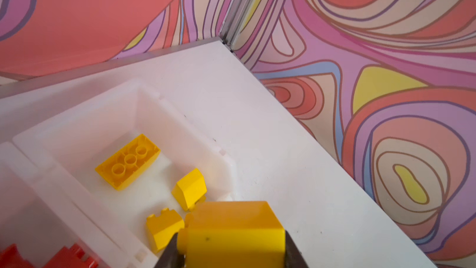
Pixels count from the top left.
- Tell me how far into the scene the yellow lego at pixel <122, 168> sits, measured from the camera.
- 8.5 in
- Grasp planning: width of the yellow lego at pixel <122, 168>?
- 1.4 in
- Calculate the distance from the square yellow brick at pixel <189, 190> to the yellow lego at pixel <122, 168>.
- 3.0 in
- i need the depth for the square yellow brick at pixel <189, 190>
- 9.0 in
